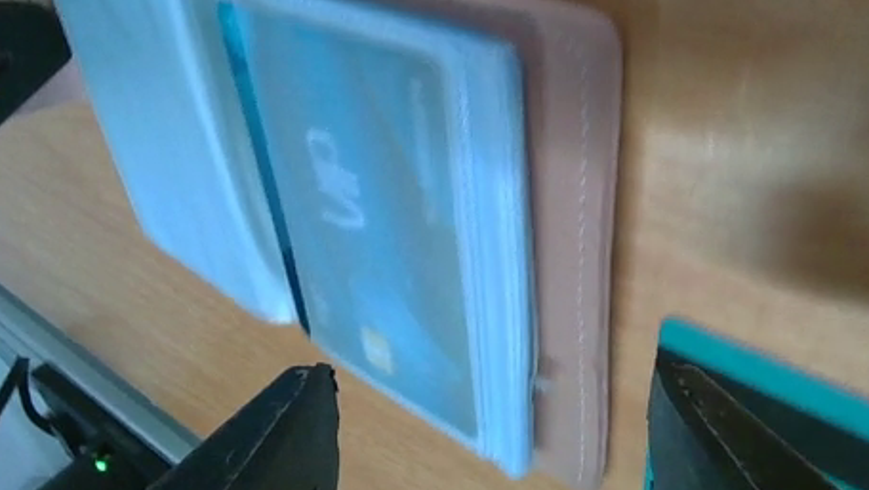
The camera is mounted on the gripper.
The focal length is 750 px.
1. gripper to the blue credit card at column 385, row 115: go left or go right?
I'm going with left.
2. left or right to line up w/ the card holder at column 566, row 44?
Right!
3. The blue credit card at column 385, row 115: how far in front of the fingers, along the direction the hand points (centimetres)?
Looks like 4.2 cm.
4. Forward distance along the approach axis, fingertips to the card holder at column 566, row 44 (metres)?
0.029 m along the approach axis.
